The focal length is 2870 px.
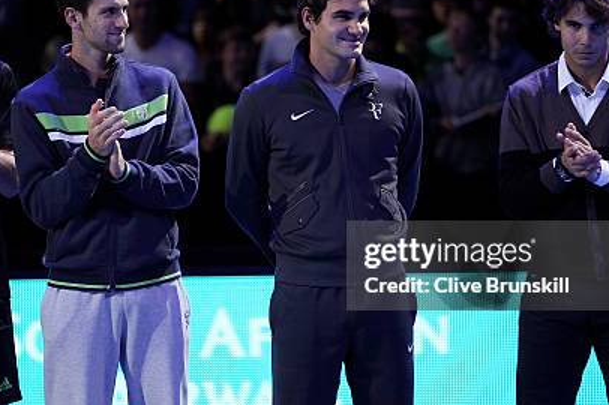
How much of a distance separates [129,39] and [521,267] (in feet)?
18.0

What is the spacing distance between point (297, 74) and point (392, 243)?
68cm

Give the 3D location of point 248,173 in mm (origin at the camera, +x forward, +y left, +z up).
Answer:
(9638, 189, 98)

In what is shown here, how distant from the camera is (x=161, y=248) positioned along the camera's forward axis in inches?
367

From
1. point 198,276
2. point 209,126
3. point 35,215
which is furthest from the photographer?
point 209,126

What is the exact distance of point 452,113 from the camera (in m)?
16.3

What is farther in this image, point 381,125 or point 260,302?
point 260,302

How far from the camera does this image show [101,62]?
949cm

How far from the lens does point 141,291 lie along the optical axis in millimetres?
9217

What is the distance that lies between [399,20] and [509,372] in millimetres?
4645

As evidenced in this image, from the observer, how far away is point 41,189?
912cm

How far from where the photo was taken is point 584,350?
9.70 metres

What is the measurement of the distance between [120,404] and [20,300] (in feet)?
2.15

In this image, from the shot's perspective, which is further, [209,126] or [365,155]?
[209,126]

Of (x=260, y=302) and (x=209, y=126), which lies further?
(x=209, y=126)

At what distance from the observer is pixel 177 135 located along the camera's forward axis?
31.2 feet

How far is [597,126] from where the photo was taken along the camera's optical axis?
979 centimetres

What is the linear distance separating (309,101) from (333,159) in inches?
9.7

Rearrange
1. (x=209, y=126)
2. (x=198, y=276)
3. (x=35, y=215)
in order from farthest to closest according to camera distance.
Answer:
(x=209, y=126) → (x=198, y=276) → (x=35, y=215)

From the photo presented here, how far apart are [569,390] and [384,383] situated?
0.79 meters

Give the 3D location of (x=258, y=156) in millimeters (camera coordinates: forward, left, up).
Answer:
(9615, 153, 153)

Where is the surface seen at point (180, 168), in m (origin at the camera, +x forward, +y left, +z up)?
(9.36, 0.40, 0.11)

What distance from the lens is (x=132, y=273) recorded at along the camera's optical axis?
921 centimetres
